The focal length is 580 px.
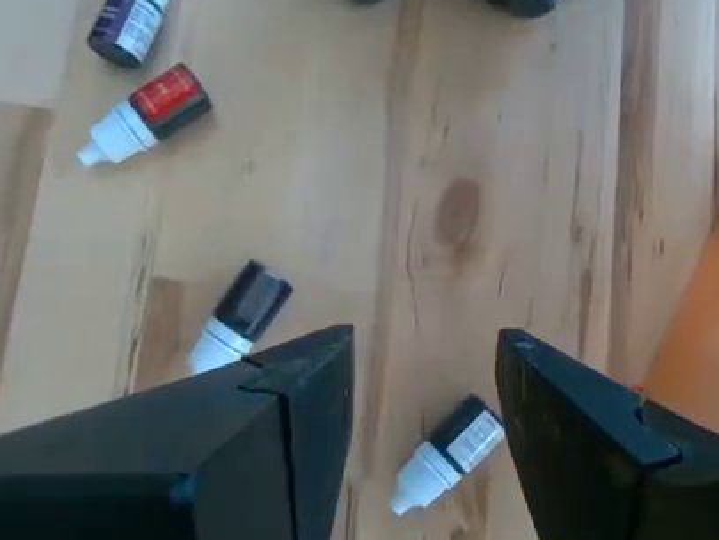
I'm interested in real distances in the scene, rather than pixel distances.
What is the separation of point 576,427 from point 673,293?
0.607 feet

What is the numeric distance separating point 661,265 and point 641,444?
0.622ft

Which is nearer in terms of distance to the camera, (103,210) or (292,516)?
(292,516)

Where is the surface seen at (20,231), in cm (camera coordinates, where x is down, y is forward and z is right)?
(-1.3, 20.1, -11.7)

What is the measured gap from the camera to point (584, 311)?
222mm

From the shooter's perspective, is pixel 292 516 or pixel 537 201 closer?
pixel 292 516

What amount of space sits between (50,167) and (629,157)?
222 mm

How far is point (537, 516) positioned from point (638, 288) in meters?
0.164

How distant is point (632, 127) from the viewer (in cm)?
23.2

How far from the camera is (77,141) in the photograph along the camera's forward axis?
0.677 ft

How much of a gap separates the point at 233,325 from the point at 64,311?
5.9cm

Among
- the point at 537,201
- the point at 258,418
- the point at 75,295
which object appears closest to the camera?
the point at 258,418

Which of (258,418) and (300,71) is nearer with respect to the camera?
(258,418)

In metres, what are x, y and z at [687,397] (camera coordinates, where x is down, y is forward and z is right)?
(0.043, 0.190, 0.111)

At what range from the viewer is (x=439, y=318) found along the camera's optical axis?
0.215 meters

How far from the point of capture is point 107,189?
206mm

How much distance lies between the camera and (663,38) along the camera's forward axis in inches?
9.34

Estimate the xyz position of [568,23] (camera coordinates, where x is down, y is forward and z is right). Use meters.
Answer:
(-0.103, 0.233, 0.088)

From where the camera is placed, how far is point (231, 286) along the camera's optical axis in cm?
19.9

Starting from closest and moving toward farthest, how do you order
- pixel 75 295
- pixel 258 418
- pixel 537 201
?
1. pixel 258 418
2. pixel 75 295
3. pixel 537 201

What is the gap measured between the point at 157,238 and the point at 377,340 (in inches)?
3.42

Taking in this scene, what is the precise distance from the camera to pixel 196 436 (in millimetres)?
54

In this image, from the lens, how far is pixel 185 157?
210 millimetres
